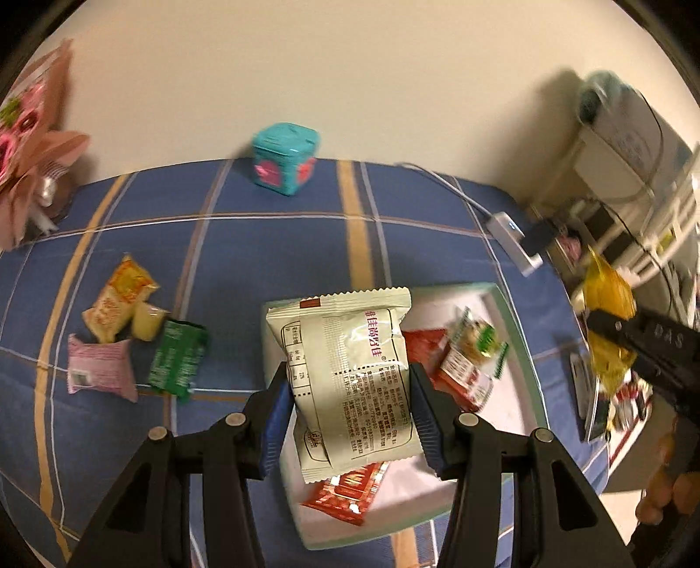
Question: How far is the spot at (314,89) from where the picture was taken?
Answer: 32.1cm

Question: Ranking the spot at (368,199) and the spot at (478,332) by distance from the camera, which comes out farther?
Answer: The spot at (368,199)

Question: The spot at (385,206) nearer to the lens than the spot at (375,313)? (yes/no)
Answer: No

Question: Camera-to-spot at (246,85) range?
Answer: 29.1cm

Question: depth of the spot at (371,230)
Answer: 35.9cm

